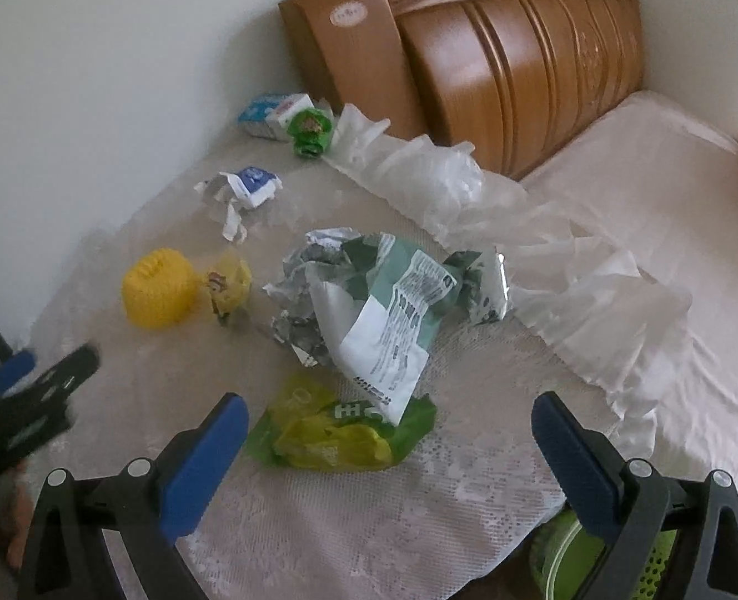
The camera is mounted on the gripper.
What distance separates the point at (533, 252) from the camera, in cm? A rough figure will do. 22 cm
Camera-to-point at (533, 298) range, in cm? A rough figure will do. 21 cm
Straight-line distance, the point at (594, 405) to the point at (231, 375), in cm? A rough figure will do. 25 cm
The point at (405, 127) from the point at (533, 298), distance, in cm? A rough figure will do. 39 cm
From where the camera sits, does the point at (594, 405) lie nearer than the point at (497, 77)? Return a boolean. true
